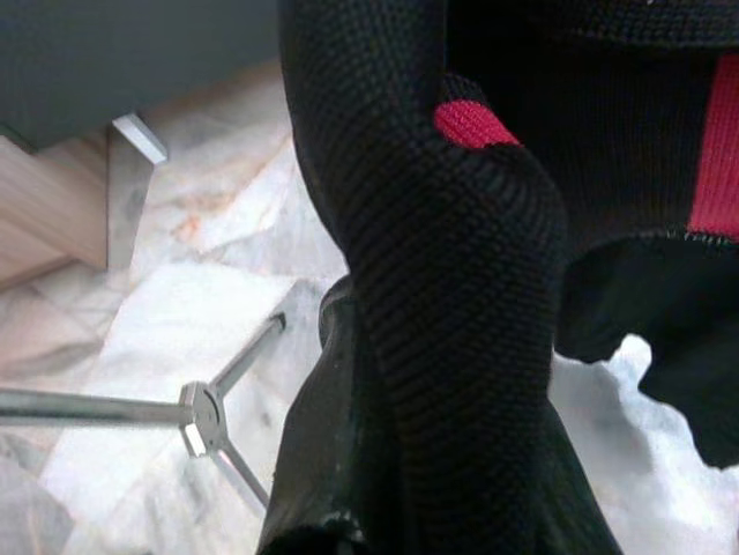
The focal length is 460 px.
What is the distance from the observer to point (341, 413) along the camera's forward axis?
60 millimetres

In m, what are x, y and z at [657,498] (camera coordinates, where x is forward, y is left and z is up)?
(0.586, -0.366, -0.278)

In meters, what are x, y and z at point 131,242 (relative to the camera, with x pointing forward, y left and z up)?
(1.004, 0.519, 0.082)

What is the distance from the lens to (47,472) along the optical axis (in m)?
0.81

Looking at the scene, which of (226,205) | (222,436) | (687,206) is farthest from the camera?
(226,205)

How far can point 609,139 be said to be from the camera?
0.272 ft

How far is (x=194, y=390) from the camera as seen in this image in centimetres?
49.4

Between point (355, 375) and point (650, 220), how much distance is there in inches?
2.57

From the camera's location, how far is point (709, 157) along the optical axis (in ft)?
0.25

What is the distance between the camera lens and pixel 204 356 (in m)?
0.84

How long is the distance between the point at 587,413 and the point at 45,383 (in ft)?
3.17

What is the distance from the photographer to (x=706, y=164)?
77mm

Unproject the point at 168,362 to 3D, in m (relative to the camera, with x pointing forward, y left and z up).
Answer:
(0.851, 0.371, -0.152)

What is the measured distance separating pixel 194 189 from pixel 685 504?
1026 millimetres

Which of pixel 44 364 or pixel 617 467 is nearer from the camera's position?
pixel 617 467

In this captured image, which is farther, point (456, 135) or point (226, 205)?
point (226, 205)

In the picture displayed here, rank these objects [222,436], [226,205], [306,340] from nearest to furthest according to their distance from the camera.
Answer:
[222,436], [306,340], [226,205]

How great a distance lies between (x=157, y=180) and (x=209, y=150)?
0.456 ft

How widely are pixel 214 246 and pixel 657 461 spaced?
2.728 feet

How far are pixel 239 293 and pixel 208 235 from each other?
168mm

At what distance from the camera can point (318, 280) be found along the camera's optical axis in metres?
0.85

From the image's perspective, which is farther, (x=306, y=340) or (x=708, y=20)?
(x=306, y=340)

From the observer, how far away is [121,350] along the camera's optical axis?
0.89 m
